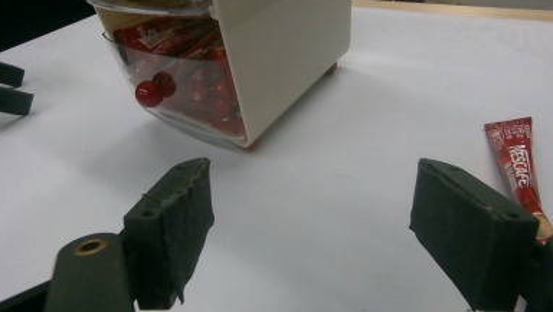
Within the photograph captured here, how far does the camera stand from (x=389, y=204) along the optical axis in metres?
0.18

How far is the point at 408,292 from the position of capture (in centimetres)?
14.8

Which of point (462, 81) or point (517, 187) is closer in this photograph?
point (517, 187)

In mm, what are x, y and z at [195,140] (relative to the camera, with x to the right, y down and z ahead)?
(-65, -13, 253)

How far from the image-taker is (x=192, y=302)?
0.16 metres

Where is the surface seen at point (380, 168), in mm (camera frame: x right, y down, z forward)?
(69, 9, 206)

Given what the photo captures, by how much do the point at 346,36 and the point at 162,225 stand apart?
259mm

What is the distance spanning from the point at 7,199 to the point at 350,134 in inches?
10.10

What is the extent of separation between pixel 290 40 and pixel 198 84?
0.07 metres

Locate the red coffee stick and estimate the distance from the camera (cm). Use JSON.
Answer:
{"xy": [517, 163], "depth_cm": 17.5}

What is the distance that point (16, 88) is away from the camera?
14.51 inches

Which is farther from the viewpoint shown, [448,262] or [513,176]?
[513,176]

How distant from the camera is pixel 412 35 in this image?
34.3 centimetres

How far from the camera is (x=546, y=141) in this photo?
20.6 cm

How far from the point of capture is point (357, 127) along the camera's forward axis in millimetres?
239

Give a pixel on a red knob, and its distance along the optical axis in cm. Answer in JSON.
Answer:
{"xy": [149, 92], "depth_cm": 20.0}

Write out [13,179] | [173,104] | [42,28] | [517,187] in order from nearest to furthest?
[517,187], [173,104], [13,179], [42,28]

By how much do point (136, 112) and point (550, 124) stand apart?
1.105ft

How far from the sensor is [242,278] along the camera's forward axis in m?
0.16
